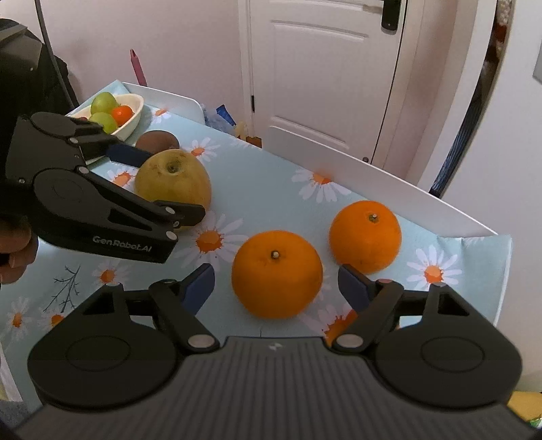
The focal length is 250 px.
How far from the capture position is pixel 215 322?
167mm

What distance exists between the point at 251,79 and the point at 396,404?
1506mm

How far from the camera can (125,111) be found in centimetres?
33.2

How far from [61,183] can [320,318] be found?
0.613 ft

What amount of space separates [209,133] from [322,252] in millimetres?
217

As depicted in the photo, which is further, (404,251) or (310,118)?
(310,118)

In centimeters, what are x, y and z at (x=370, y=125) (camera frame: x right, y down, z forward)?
(45.2, -38.6, 108.1)

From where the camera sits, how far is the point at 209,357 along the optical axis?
0.163ft

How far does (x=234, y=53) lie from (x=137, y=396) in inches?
57.41

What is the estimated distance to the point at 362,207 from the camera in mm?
184

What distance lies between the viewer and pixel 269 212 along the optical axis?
0.768 feet

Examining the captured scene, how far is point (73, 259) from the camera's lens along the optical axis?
0.632 ft

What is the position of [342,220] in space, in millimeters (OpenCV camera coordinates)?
(51, 10, 187)

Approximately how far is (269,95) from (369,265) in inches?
53.03

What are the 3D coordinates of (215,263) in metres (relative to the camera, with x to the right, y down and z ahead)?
(-0.048, 0.046, 0.200)

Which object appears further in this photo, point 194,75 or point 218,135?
point 194,75

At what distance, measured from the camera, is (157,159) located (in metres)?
0.191

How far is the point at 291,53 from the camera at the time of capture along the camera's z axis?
1.070 metres

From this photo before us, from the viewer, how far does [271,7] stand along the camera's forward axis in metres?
0.934

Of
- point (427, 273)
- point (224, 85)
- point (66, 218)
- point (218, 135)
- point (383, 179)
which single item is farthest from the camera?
point (224, 85)

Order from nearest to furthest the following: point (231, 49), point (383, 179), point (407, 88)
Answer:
point (383, 179)
point (407, 88)
point (231, 49)

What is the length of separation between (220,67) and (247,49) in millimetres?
186

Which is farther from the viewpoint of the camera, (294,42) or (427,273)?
(294,42)
